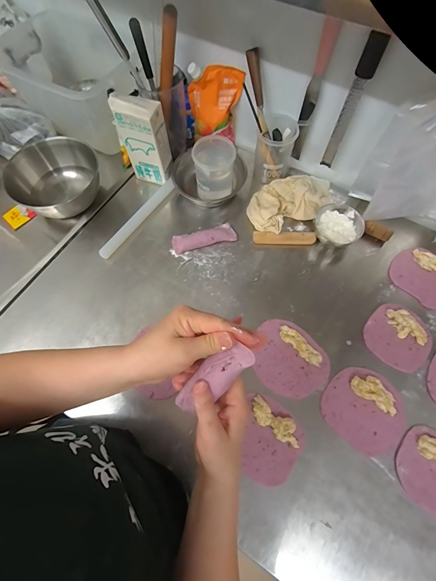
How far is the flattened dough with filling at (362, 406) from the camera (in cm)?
54.7
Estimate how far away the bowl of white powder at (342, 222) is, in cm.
68.4
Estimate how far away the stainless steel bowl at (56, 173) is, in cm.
72.4
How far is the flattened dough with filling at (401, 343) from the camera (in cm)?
59.6
